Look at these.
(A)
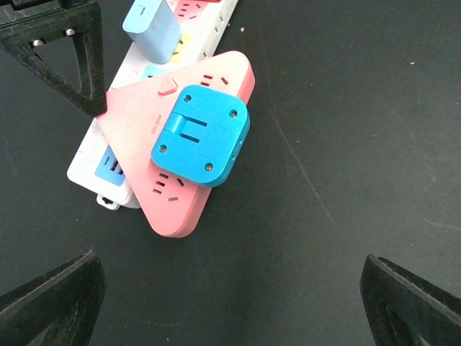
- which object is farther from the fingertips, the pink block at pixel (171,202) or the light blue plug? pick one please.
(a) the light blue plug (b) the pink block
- a
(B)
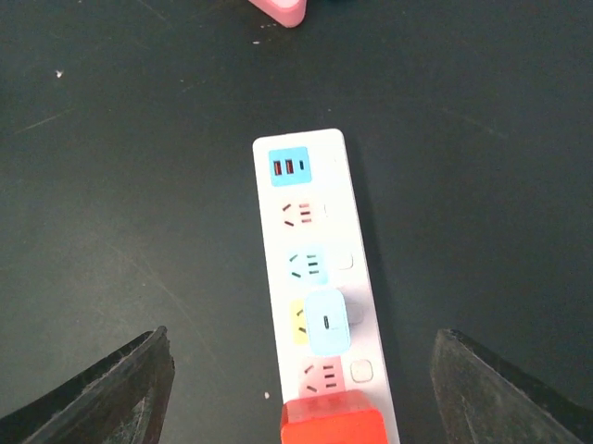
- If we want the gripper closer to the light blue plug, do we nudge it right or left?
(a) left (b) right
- b
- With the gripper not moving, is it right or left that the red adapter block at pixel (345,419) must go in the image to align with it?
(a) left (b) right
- a
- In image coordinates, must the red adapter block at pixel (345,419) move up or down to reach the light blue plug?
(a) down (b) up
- b
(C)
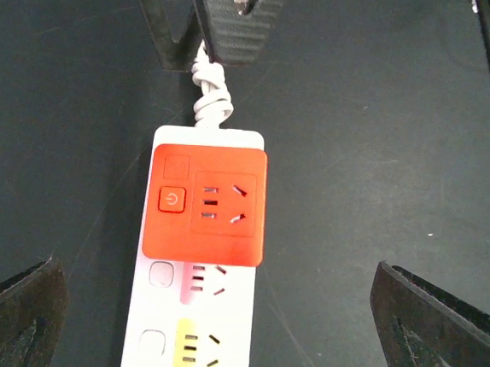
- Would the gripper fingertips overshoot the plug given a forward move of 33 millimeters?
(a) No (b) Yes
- a
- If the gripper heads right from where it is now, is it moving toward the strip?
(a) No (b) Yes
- a
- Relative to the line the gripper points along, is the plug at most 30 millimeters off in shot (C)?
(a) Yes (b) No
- a
